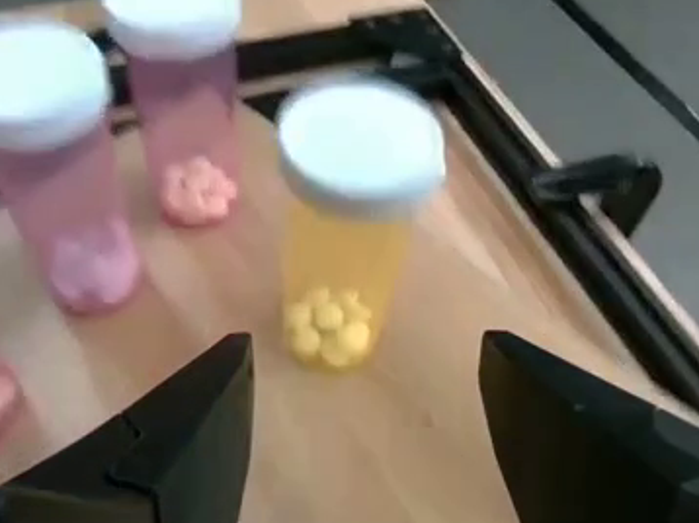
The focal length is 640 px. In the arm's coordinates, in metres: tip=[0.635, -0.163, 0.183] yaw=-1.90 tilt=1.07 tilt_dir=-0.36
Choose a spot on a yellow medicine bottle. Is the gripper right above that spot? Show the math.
Yellow medicine bottle: at (358, 127)
Where the gripper would land: (360, 431)
Error right in the image ≈ -0.006 m
Error up in the image ≈ 0.023 m
Image right, in the arm's axes = (cos(yaw), sin(yaw)) = (cos(-1.90), sin(-1.90)) = (-0.323, -0.946)
Image up, in the arm's axes = (-sin(yaw), cos(yaw)) = (0.946, -0.323)
Move = error right × image right + error up × image up = -0.006 × (-0.323, -0.946) + 0.023 × (0.946, -0.323) = (0.024, -0.002) m
Goal = tip + move = (0.635, -0.163) + (0.024, -0.002) = (0.659, -0.165) m
Length of the move = √(0.024² + (-0.002)²) = 0.024 m
Lined up (within 0.02 m)? 0.024 ≥ 0.02, so no
